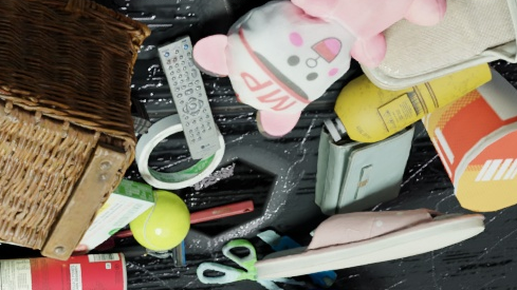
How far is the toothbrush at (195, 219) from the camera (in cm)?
109.3
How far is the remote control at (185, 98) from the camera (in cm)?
94.1
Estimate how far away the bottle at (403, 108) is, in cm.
99.4
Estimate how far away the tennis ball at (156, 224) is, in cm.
104.1
